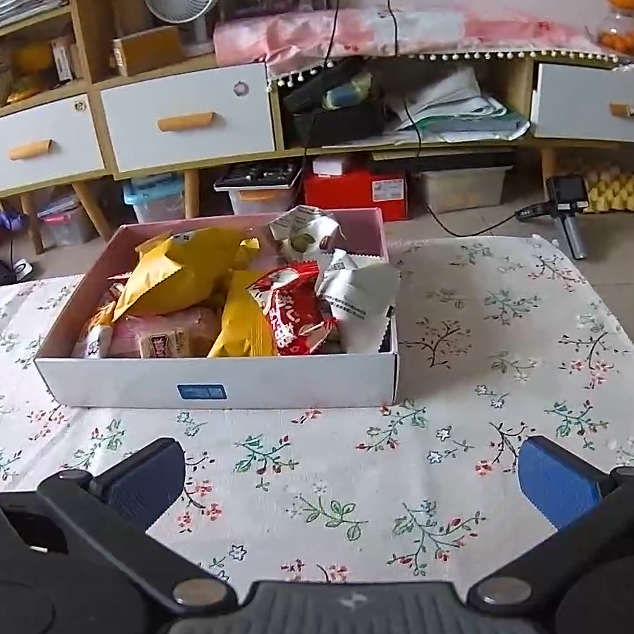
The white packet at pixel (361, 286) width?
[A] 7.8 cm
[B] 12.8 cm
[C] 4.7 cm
C
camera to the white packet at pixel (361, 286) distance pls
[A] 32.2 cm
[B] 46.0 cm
A
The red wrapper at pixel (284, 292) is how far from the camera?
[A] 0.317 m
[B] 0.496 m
A
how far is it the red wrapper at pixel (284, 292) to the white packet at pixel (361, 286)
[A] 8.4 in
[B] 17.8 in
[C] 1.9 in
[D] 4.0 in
C
